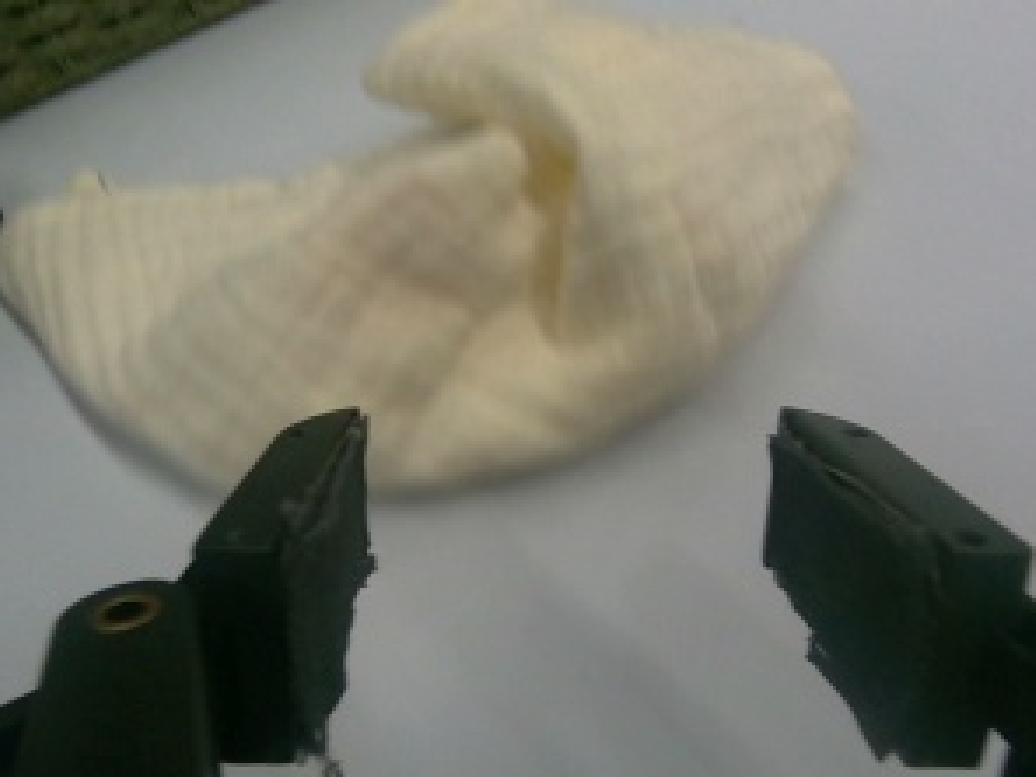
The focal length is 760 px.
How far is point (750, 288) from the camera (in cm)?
18.1
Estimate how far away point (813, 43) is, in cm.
26.5
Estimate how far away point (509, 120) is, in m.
0.177
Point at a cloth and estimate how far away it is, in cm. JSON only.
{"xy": [491, 285], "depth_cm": 17.7}
